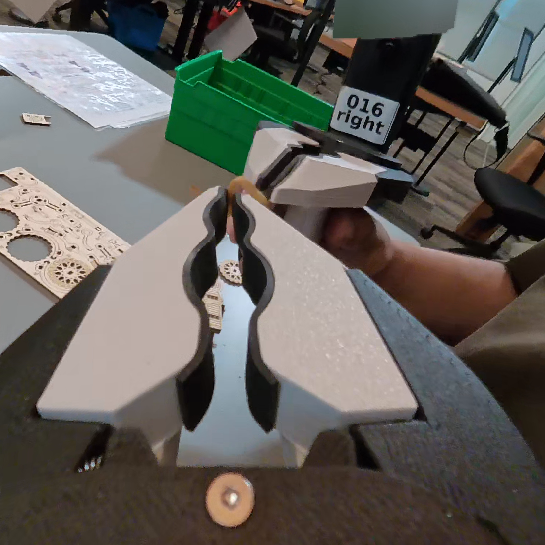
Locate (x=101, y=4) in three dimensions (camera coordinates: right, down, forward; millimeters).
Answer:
(-1280, -2013, 2662)

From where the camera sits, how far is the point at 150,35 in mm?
2813

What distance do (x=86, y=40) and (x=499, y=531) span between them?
0.892 m

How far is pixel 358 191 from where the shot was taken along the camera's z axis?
6.77 inches

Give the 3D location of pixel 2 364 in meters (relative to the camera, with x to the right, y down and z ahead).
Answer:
(-0.049, 0.016, 0.070)

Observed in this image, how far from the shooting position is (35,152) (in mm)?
404

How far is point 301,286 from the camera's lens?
9.1cm

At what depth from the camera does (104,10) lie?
2.830 m

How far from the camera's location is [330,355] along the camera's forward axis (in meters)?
0.077

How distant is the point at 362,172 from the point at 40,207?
312 mm

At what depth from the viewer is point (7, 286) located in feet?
0.935

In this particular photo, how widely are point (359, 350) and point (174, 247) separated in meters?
0.050

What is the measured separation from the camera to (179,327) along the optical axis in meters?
0.079

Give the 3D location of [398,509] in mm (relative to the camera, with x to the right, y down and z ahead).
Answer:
(15, 29, 55)

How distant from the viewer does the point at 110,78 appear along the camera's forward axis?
615mm

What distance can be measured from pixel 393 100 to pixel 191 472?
0.815 feet
